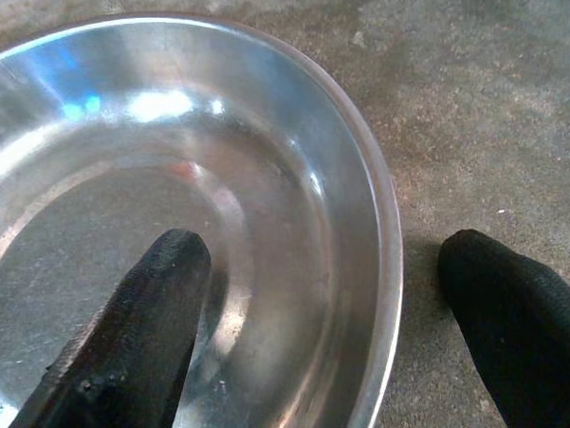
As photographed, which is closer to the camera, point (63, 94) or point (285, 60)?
point (285, 60)

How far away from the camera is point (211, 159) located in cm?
13.5

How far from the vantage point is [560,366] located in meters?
0.061

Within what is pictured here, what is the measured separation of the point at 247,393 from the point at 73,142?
0.109m

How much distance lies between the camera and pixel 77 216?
13.1cm

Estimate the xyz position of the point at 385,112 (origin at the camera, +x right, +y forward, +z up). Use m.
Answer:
(0.035, 0.135, 0.036)

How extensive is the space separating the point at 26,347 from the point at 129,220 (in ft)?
0.150

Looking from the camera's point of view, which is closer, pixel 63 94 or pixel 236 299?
pixel 236 299

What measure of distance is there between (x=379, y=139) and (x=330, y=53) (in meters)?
0.047

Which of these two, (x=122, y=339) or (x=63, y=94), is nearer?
(x=122, y=339)

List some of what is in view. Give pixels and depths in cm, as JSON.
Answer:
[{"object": "plate", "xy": [126, 177], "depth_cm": 13.6}]

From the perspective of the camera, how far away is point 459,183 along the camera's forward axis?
0.118m

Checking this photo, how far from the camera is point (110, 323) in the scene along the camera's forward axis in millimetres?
64

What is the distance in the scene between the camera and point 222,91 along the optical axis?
5.35 inches

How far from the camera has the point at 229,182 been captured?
13.0cm

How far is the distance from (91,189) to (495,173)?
13.4cm

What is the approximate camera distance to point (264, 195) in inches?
4.93

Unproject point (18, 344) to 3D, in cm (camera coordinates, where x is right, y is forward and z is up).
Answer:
(-7.6, 11.1, -3.8)
